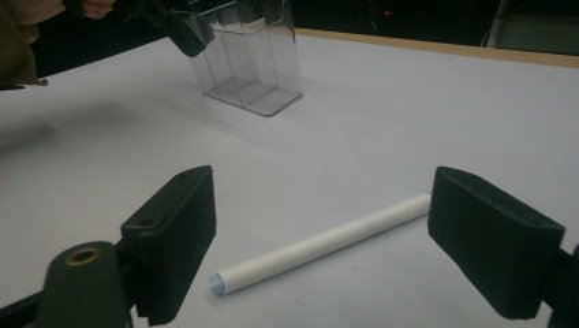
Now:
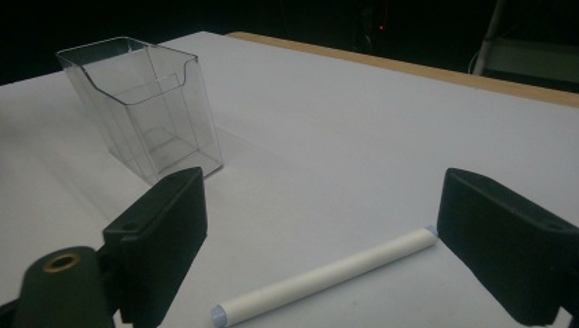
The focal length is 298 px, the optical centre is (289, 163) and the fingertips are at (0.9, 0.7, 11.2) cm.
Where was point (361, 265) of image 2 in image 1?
[359, 231]
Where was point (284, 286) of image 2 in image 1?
[282, 253]
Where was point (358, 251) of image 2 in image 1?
[357, 219]
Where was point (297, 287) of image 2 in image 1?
[294, 254]
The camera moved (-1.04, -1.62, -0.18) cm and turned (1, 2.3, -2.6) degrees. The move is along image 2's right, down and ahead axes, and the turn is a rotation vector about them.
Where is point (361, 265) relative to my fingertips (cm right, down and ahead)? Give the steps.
Match in image 1: (359, 231)
Lens distortion: small
With the camera's turn undone = (359, 231) rotated by (-1, -2.3, 2.6) degrees = (344, 239)
Disparity in y = 239 - 265 = -26 px
Pixels from centre = 239 - 163 = 76 px
Depth = (focal length * move down - pixels from centre * move ahead) / disparity = (298 * (-1.62) - 76 * (-0.18)) / (-26) = (-482.76 - (-13.68)) / (-26) = -469.08 / (-26) = 18.0 cm
Right of the camera = (x - centre x) * depth / focal length = (361 - 289) * 18.0 / 298 = 4.3 cm
Down from the camera = (y - centre y) * depth / focal length = (265 - 163) * 18.0 / 298 = 6.2 cm
From the fingertips = (right, down, depth) - fingertips = (4.3, 6.2, 18.0) - (0.9, 0.7, 11.2) = (3.4, 5.5, 6.8) cm
Between the fingers? no
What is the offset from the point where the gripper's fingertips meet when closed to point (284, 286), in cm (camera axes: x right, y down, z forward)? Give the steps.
Match in image 1: (282, 253)
Lens distortion: small
With the camera's turn undone = (282, 253) rotated by (-1, -2.3, 2.6) degrees = (266, 258)
Disparity in y = 258 - 286 = -28 px
Pixels from centre = 258 - 163 = 95 px
Depth = (focal length * move down - pixels from centre * move ahead) / disparity = (298 * (-1.62) - 95 * (-0.18)) / (-28) = (-482.76 - (-17.1)) / (-28) = -465.66 / (-28) = 16.6 cm
Right of the camera = (x - centre x) * depth / focal length = (284 - 289) * 16.6 / 298 = -0.3 cm
Down from the camera = (y - centre y) * depth / focal length = (286 - 163) * 16.6 / 298 = 6.9 cm
From the fingertips = (right, down, depth) - fingertips = (-0.3, 6.9, 16.6) - (0.9, 0.7, 11.2) = (-1.2, 6.2, 5.4) cm
Between the fingers? no
